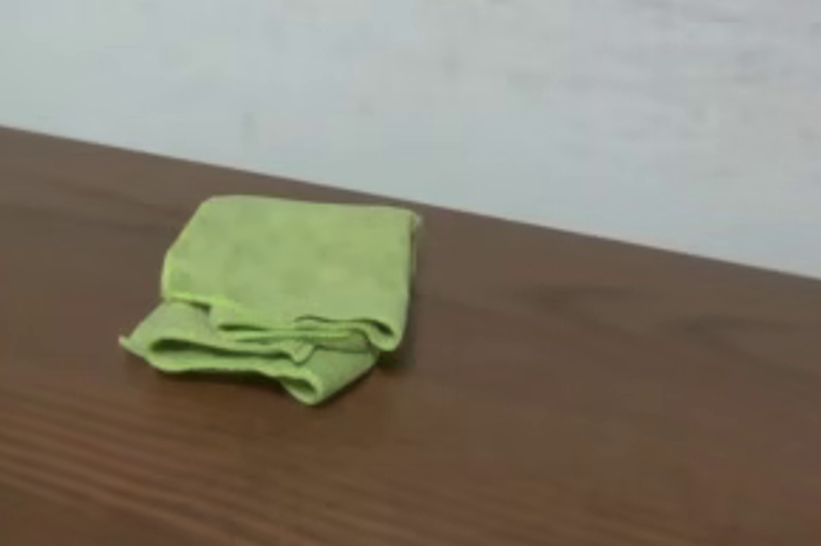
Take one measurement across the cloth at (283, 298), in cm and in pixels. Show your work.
Real size ≈ 12.1 cm
Opposite edges: (159, 285), (407, 311)
Apparent size = √((407 − 159)² + (311 − 285)²) = 249 px
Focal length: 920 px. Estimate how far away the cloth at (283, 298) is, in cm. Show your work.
Distance from the camera = focal length × real size / apparent size = 920 × 12.1 / 249 = 44.7 cm
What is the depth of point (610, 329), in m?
0.508
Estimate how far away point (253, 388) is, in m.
0.434
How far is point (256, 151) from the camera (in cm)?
69.3
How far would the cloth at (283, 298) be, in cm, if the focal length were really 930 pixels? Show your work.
Distance from the camera = focal length × real size / apparent size = 930 × 12.1 / 249 = 45.2 cm
